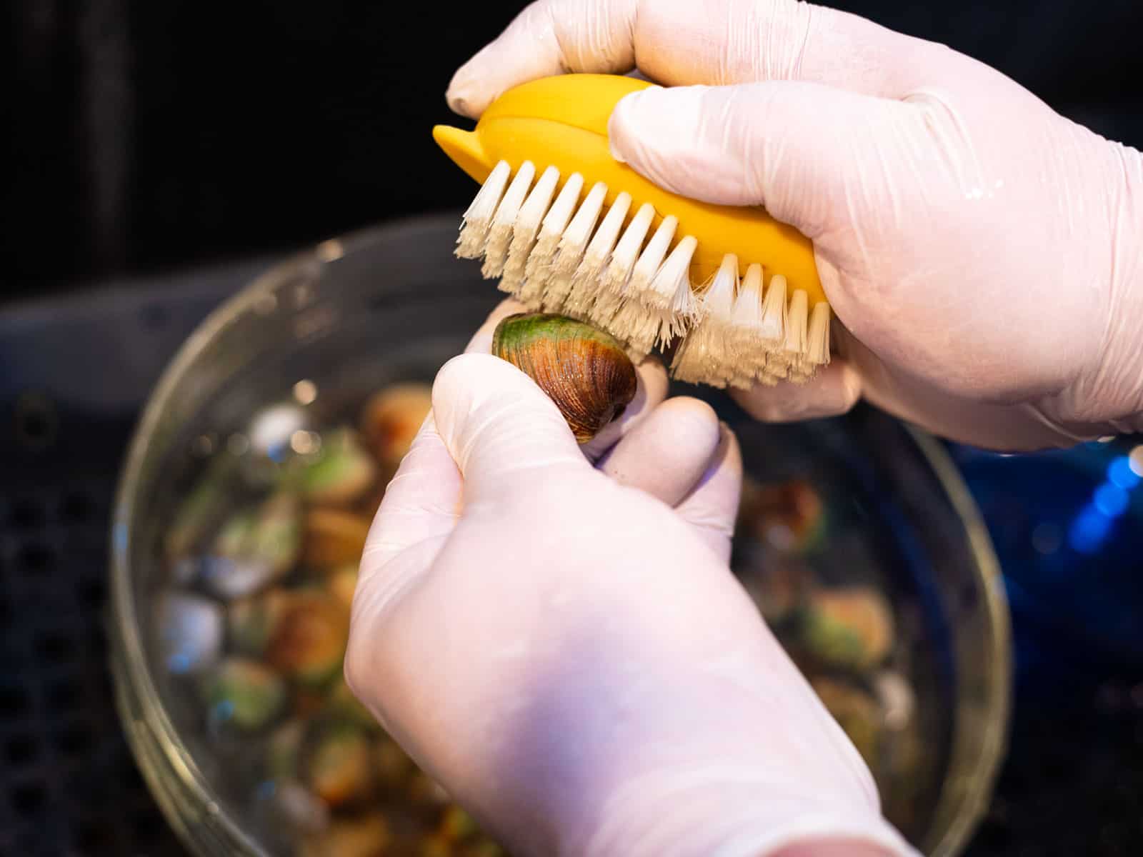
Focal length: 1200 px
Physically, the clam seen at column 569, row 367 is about 1.1 inches in length.
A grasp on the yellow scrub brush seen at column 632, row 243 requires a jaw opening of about 1.8 inches.
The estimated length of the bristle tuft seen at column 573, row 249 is 1.0 inches.
